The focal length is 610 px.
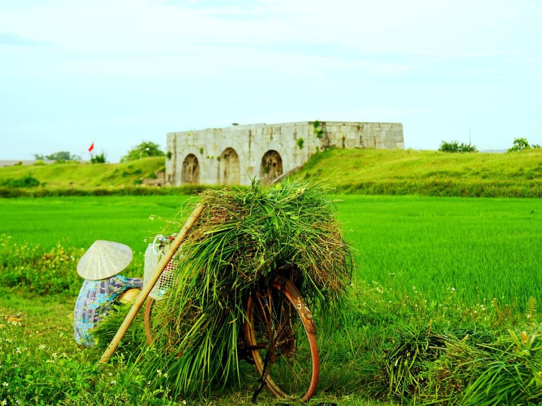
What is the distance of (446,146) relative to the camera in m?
32.8

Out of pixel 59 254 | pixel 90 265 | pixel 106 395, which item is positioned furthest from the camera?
pixel 59 254

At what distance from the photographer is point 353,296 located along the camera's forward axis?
490 cm

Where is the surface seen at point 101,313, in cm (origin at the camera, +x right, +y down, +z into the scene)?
(-143, 93, 511)

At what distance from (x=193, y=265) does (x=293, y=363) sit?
0.99 m

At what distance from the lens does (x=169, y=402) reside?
3376mm

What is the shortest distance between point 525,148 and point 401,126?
773 cm

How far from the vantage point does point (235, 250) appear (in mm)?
3562

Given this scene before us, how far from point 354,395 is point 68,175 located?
137ft

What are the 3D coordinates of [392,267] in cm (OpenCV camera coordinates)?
(142, 75, 710)

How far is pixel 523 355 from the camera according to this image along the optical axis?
290 cm

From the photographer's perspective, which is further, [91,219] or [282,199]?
[91,219]

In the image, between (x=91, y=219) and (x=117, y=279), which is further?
(x=91, y=219)

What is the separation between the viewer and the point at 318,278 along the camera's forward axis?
3.57 metres

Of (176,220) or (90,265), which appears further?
(90,265)

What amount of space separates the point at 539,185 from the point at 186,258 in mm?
13137

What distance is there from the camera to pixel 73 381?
11.1 ft

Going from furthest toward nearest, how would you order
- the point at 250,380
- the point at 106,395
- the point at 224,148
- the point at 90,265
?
the point at 224,148
the point at 90,265
the point at 250,380
the point at 106,395

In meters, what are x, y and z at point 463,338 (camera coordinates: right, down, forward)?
(1.11, 0.78, 3.52)

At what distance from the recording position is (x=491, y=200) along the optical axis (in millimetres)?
14256

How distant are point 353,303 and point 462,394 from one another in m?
1.96

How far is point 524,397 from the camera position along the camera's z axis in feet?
9.21

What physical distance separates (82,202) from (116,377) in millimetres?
21311
